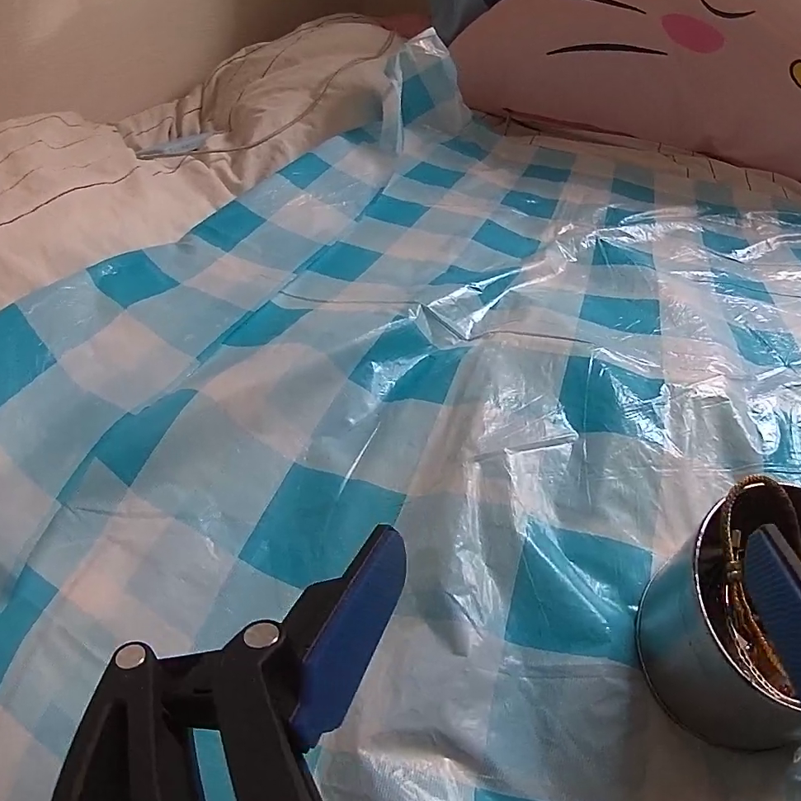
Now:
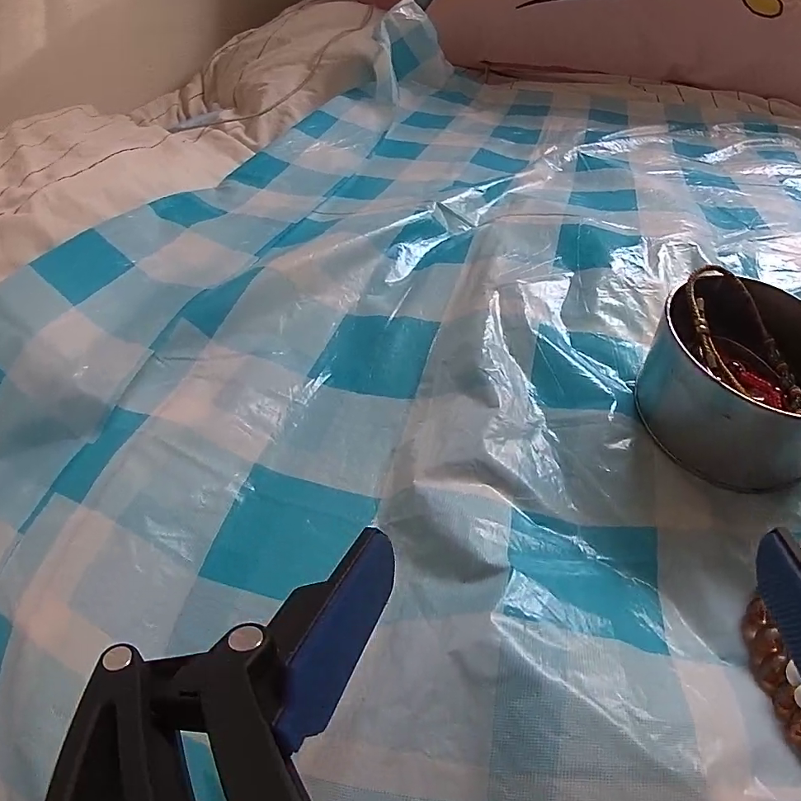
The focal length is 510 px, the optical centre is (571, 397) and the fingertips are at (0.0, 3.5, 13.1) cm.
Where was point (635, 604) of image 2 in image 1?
out of view
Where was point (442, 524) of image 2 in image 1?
out of view
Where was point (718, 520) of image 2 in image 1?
[714, 796]
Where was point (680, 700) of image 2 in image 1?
out of view
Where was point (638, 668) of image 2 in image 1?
out of view
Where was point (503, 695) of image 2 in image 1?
out of view
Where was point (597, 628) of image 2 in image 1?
out of view
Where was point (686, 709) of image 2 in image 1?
out of view
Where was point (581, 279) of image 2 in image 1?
[586, 446]
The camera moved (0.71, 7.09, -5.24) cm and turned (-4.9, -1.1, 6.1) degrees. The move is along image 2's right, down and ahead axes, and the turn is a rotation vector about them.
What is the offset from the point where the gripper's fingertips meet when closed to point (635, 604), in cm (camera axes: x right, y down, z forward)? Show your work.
Match in image 1: out of view, so can't triangulate
Depth by eye ≈ 16.3 cm
Right of the camera ≈ 2.2 cm
Down from the camera ≈ 7.0 cm
From the fingertips = (right, down, depth) - fingertips = (2.2, 7.0, 16.3) - (0.0, 3.5, 13.1) = (2.2, 3.5, 3.2) cm
Would closing now pinch that exact spot? no
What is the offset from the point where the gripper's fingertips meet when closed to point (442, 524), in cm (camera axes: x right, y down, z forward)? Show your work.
Match in image 1: out of view, so can't triangulate
Depth by eye ≈ 16.6 cm
Right of the camera ≈ -4.4 cm
Down from the camera ≈ 4.3 cm
From the fingertips = (right, down, depth) - fingertips = (-4.4, 4.3, 16.6) - (0.0, 3.5, 13.1) = (-4.4, 0.8, 3.5) cm
Would closing now pinch that exact spot? no
